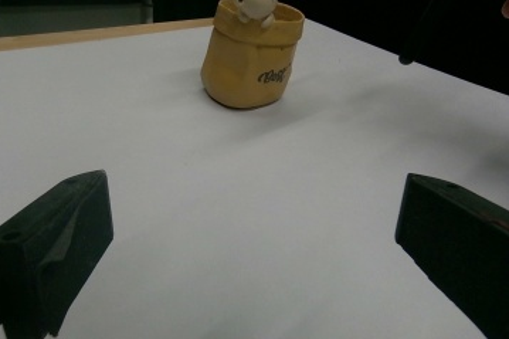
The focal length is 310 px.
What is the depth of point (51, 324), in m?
0.061
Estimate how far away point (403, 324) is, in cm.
14.7
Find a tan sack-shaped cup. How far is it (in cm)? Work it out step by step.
Pixel: (245, 67)
Opposite edges: (237, 107), (259, 20)
Span in the image = √((259 − 237)² + (107 − 20)²) = 90 px
Real span ≈ 7.2 cm
Distance = focal length × real span ÷ span in the image = 310 × 7.2 ÷ 90 = 24.8 cm
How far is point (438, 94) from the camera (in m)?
0.377
